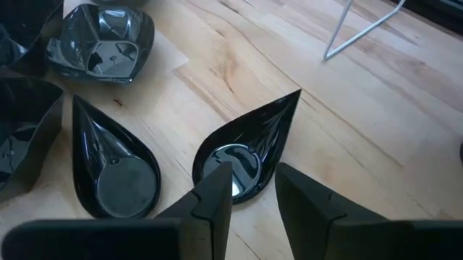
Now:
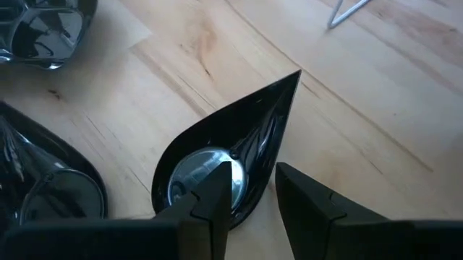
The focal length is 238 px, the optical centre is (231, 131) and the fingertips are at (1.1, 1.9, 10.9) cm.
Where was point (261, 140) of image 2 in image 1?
[271, 139]
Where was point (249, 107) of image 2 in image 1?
[262, 115]
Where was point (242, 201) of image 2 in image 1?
[258, 180]
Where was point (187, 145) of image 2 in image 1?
[216, 142]
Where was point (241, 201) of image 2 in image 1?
[257, 180]
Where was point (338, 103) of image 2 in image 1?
[330, 114]
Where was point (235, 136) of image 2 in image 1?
[251, 136]
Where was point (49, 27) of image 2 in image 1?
[114, 55]
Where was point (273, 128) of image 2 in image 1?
[280, 131]
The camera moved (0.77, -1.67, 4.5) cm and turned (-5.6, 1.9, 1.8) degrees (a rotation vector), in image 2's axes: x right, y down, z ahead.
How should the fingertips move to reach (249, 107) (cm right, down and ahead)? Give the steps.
Same point in image 1: (262, 115)
Lens distortion: small, but the point shifts too little to triangulate reliably
Depth ≈ 12.4 cm
Right of the camera = (x - centre x) × depth / focal length = (249 - 231) × 12.4 / 238 = 0.9 cm
Down from the camera = (y - centre y) × depth / focal length = (107 - 131) × 12.4 / 238 = -1.3 cm
Offset = (right, down, depth) - fingertips = (0.9, -1.3, 12.4) - (1.1, 1.9, 10.9) = (-0.2, -3.2, 1.5) cm
Is that point where the fingertips would close? no
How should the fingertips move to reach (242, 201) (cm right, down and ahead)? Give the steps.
Same point in image 1: (258, 180)
Lens distortion: small
Corrected for the turn = (258, 180) rotated by (5.6, -1.9, -1.8) degrees = (251, 155)
Shift in y = 155 - 201 = -46 px
Pixels from centre = 155 - 131 = 24 px
Depth = (focal length × move down - pixels from centre × move ahead) / shift = (238 × (-1.67) - 24 × 4.5) / (-46) = (-397.46 - 108) / (-46) = -505.46 / (-46) = 11.0 cm
Right of the camera = (x - centre x) × depth / focal length = (242 - 231) × 11.0 / 238 = 0.5 cm
Down from the camera = (y - centre y) × depth / focal length = (201 - 131) × 11.0 / 238 = 3.2 cm
Offset = (right, down, depth) - fingertips = (0.5, 3.2, 11.0) - (1.1, 1.9, 10.9) = (-0.6, 1.3, 0.1) cm
Is that point where the fingertips would close? maybe
